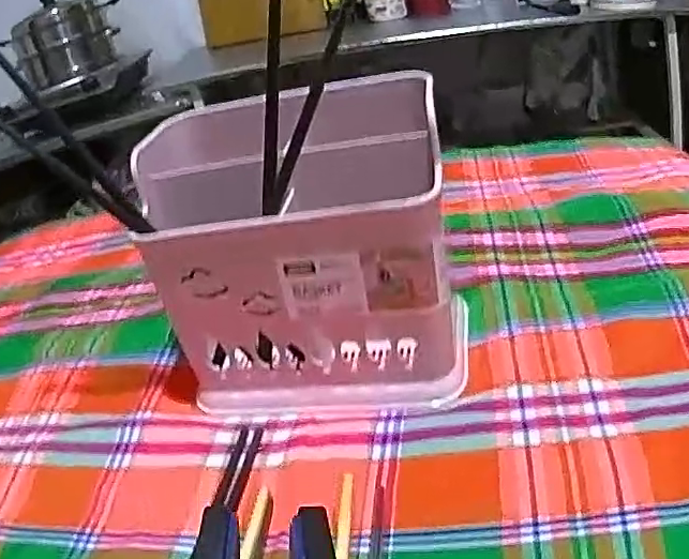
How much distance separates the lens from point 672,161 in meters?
0.535

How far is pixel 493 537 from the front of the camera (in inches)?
9.51

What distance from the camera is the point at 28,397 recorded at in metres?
0.384

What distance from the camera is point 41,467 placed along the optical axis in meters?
0.323

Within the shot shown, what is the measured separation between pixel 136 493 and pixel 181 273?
0.360 feet

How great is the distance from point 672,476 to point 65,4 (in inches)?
59.08

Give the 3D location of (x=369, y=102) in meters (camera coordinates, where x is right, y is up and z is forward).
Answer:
(0.014, 0.094, 0.341)

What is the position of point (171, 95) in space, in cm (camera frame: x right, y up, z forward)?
(-34.1, 38.2, 128.1)

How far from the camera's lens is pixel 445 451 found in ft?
0.942

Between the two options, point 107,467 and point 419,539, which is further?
point 107,467

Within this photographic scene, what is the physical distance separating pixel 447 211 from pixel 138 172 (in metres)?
0.262

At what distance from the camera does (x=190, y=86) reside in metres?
1.264

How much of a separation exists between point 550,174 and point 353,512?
0.389m

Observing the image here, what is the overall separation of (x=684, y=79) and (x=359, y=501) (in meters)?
1.463

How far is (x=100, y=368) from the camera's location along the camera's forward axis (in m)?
0.391

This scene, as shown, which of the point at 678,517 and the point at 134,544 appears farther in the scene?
the point at 134,544

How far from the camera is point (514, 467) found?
0.269 m

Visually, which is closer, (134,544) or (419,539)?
(419,539)

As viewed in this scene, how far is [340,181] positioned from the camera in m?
0.317

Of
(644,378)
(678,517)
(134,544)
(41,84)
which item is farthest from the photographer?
(41,84)

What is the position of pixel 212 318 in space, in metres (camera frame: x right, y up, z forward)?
(-0.064, -0.019, 0.319)

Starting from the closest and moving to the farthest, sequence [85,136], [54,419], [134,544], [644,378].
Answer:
1. [134,544]
2. [644,378]
3. [54,419]
4. [85,136]

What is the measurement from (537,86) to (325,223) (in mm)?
1445
